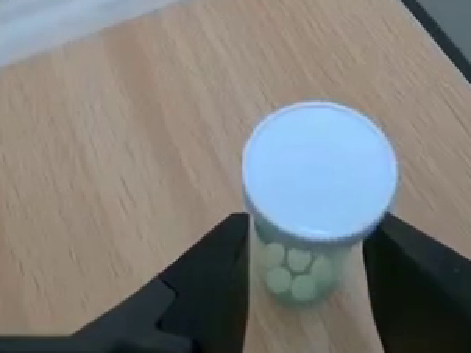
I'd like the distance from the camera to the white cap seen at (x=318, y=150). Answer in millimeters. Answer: 87 millimeters.
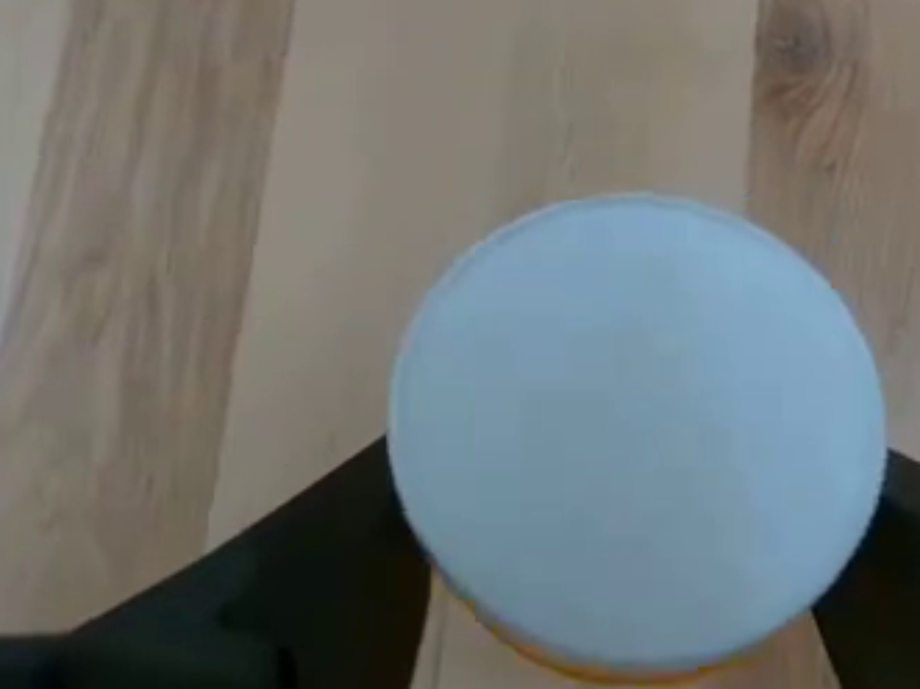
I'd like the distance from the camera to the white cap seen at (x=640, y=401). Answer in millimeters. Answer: 79 millimeters.
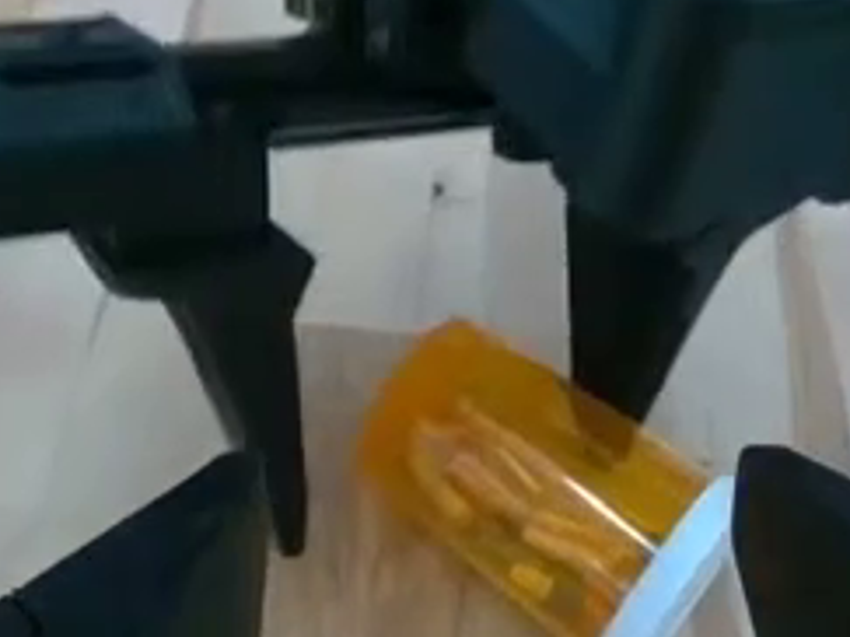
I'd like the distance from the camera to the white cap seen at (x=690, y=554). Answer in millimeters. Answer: 202 millimeters.
